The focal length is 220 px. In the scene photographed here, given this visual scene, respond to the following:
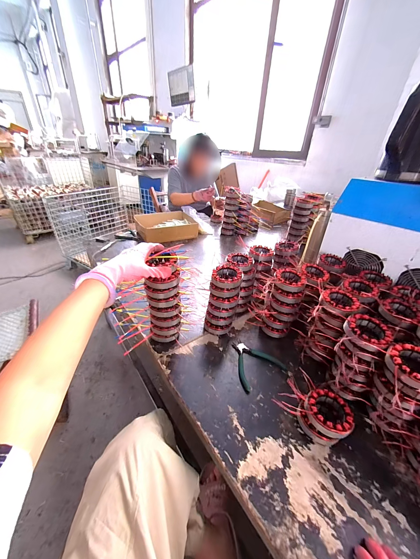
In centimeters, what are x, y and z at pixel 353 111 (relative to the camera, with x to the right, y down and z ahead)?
(109.1, -128.4, 168.7)

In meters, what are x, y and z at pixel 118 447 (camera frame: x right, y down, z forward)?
(-0.176, 0.323, 0.426)

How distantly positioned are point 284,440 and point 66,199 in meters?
2.454

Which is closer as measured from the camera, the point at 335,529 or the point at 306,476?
the point at 335,529

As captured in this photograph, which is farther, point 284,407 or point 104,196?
point 104,196

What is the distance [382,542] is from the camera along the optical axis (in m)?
0.335

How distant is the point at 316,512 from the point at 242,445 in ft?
0.465

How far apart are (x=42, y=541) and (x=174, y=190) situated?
68.49 inches

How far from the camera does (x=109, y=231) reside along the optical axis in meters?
2.407

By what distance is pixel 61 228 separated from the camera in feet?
6.459

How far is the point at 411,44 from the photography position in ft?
4.356

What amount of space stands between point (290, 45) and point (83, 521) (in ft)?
8.950

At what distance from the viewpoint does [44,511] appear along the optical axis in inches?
28.69

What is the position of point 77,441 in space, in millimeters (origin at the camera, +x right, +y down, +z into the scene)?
(-538, 658, 899)

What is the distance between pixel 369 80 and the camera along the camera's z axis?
1545 mm

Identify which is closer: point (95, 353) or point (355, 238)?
point (355, 238)

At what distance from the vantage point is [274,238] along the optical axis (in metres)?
1.542

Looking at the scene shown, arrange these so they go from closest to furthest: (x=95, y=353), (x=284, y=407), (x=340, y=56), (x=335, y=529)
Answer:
(x=335, y=529), (x=284, y=407), (x=95, y=353), (x=340, y=56)

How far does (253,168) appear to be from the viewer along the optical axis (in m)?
2.496

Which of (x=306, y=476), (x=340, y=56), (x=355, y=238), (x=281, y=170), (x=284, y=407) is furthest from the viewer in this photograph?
(x=281, y=170)

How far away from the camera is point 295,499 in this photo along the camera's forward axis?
37.1 cm

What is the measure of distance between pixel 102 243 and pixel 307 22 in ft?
7.259

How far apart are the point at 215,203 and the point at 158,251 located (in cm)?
114.0
